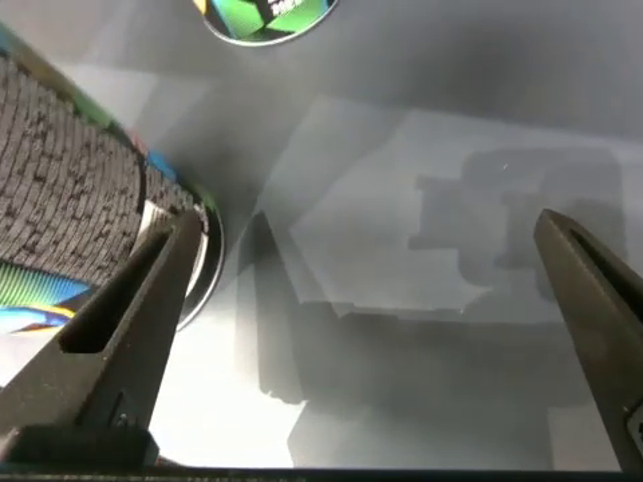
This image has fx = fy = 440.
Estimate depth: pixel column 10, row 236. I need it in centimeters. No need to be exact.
9 cm
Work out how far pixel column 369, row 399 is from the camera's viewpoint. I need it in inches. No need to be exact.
5 in
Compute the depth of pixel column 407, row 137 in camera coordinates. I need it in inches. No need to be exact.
6 in
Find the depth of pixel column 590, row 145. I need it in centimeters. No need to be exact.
14 cm
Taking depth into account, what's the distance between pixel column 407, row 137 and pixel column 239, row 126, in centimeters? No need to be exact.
7 cm
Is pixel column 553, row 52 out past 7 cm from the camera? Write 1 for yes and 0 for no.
1
